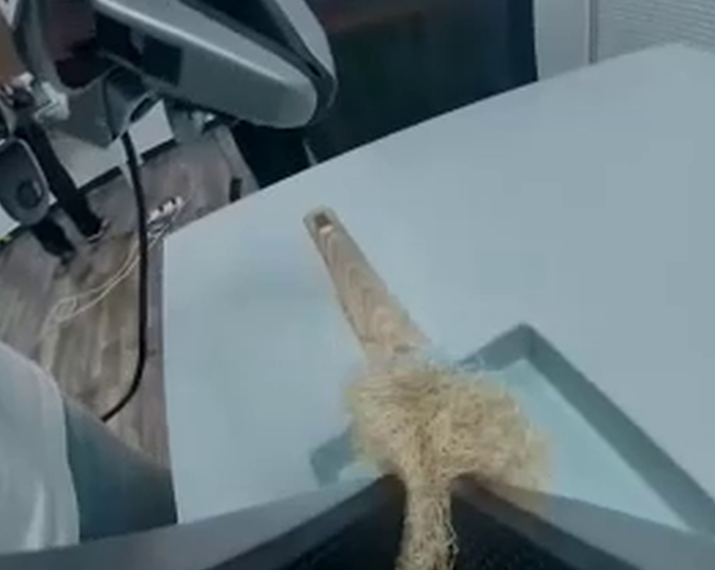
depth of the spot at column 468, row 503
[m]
Around 0.093 meters.
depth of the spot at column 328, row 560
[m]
Around 0.072 meters.
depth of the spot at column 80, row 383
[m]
Around 1.466 meters.
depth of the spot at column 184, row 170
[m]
Around 2.607 meters.
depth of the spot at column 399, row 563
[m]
Around 0.097 meters.
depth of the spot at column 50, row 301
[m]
Around 1.992 meters.
